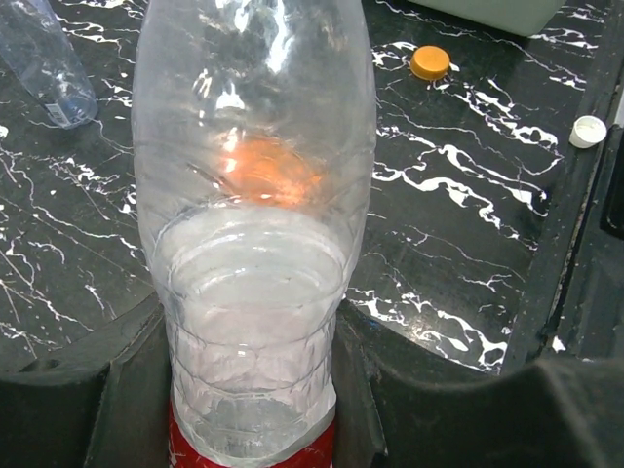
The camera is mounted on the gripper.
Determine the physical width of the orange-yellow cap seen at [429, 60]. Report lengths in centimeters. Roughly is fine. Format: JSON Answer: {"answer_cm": 4}
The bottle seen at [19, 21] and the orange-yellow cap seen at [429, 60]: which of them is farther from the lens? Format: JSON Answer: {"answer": "orange-yellow cap"}
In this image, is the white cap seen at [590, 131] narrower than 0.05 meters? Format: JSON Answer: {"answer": true}
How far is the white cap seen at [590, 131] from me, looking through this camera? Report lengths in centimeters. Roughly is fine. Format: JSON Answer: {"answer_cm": 42}
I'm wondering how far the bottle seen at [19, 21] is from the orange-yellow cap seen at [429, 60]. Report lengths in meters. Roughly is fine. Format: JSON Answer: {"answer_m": 0.39}
